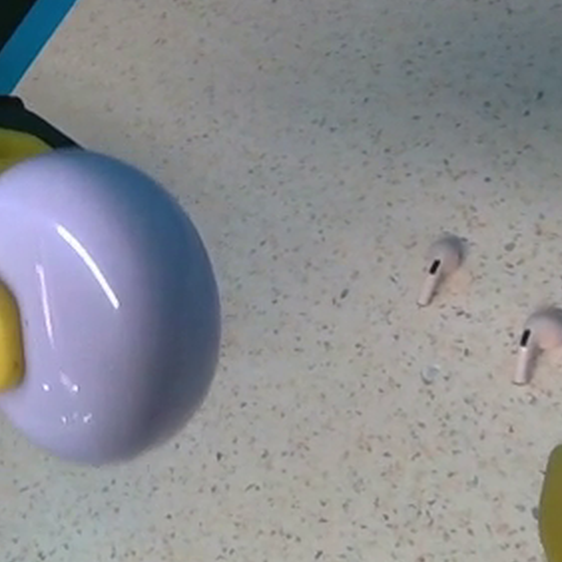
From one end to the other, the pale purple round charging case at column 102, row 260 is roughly 5 cm.
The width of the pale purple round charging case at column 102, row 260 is 3 cm.
